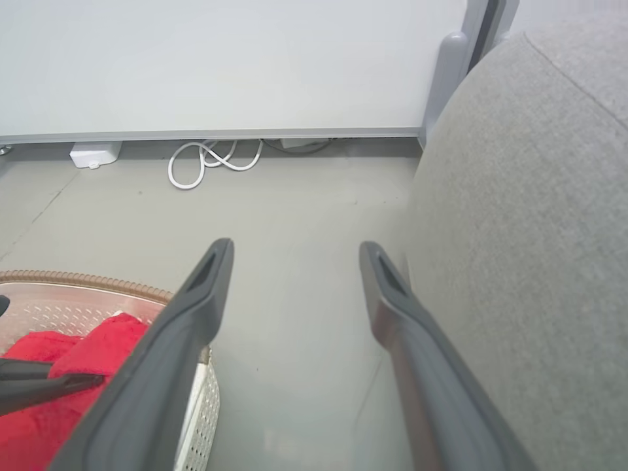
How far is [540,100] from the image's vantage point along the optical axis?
0.589 feet

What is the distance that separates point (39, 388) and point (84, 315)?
112 mm

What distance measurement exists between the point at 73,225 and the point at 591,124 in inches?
28.05

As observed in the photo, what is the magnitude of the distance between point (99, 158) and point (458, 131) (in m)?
0.735

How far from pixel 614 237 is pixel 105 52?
684mm

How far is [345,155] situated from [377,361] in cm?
43.4

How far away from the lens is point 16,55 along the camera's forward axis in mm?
514

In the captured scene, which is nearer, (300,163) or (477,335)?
(477,335)

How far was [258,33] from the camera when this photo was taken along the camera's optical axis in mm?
493

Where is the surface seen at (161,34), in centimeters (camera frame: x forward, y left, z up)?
(49.3, 24.5, 32.5)

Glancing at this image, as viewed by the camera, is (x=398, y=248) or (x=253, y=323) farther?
(x=398, y=248)

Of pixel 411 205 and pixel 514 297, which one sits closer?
pixel 514 297

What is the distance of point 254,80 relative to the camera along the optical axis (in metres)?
0.549

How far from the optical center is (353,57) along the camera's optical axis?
0.517 metres

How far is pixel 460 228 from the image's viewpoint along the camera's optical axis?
8.76 inches

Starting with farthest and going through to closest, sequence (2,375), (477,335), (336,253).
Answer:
(336,253) > (2,375) > (477,335)

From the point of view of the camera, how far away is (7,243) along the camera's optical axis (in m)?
0.539

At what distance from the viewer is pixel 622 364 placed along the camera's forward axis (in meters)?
0.105

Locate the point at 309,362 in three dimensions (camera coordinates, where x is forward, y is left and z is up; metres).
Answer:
(0.405, 0.007, -0.160)

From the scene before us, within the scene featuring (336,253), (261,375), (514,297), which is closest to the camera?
(514,297)

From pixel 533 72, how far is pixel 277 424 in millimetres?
395

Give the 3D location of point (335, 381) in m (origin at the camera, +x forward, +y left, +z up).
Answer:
(0.390, -0.026, -0.177)

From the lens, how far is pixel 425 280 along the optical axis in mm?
281
